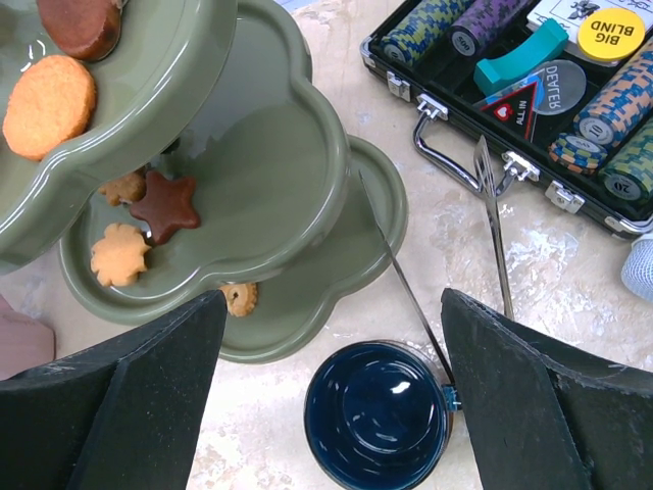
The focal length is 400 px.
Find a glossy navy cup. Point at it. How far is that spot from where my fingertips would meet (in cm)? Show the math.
Where the fingertips would meet: at (330, 299), depth ≈ 14.9 cm
Glossy navy cup: at (380, 410), depth ≈ 31.5 cm
Forward = object depth - fingertip depth = 31.5 - 14.9 = 16.6 cm
Right of the fingertips ≈ 3.7 cm
Down from the fingertips ≈ 10.8 cm
Total distance = √(forward² + right² + down²) = √(16.6² + 3.7² + 10.8²) = 20.1 cm
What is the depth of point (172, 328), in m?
0.105
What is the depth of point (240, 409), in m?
0.359
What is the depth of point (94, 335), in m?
0.417
